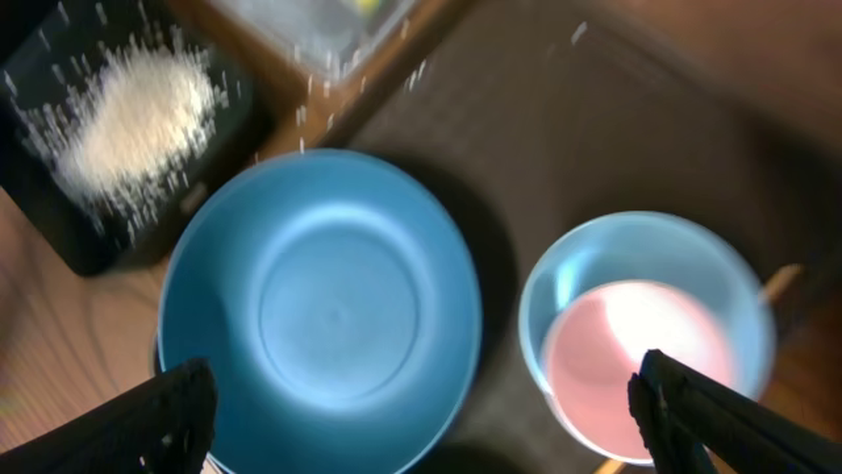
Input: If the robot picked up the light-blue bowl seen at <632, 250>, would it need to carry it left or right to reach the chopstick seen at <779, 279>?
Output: right
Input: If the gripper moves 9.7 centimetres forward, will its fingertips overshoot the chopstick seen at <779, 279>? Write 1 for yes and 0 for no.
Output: 0
